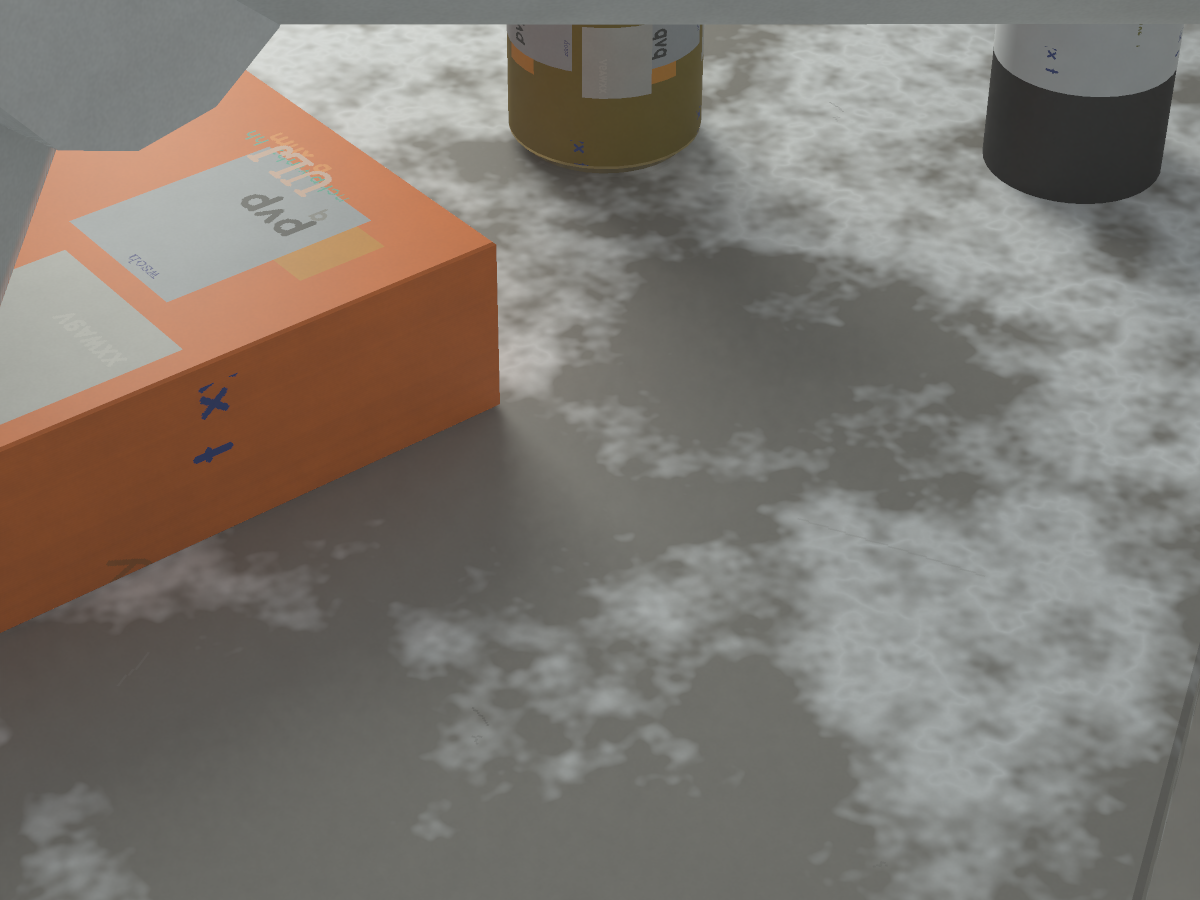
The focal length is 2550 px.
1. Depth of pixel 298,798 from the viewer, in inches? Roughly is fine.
24in
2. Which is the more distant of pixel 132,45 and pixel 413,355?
Pixel 413,355
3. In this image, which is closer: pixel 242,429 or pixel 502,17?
Pixel 502,17
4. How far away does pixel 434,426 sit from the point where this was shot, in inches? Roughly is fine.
29in
